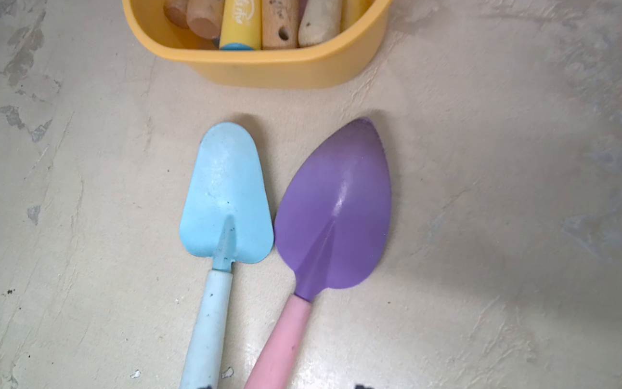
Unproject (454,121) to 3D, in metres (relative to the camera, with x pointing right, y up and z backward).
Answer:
(0.089, 0.041, -0.218)

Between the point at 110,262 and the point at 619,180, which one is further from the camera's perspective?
the point at 110,262

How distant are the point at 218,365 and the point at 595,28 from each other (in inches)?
11.70

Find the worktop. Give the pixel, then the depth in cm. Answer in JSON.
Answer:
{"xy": [527, 189], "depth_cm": 20.5}

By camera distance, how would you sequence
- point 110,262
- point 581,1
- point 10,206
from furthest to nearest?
point 10,206 > point 110,262 > point 581,1

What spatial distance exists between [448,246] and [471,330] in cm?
4.9

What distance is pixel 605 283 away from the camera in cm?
19.1

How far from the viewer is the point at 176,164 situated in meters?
0.256

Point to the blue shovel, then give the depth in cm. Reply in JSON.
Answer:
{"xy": [227, 198], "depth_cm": 23.8}

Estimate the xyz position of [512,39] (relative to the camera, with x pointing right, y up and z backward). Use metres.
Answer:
(0.121, 0.086, -0.218)

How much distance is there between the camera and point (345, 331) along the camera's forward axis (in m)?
0.214

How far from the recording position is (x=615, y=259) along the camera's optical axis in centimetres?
19.2

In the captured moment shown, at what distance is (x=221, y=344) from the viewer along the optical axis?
0.210m

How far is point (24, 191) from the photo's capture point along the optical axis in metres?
0.286

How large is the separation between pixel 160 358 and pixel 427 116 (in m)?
0.256

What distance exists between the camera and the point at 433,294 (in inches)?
8.12

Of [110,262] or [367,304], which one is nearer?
[367,304]

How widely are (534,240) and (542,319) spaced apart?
1.67 inches

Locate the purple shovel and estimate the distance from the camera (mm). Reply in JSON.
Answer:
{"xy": [333, 208], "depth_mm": 220}

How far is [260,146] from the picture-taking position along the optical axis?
0.801 ft
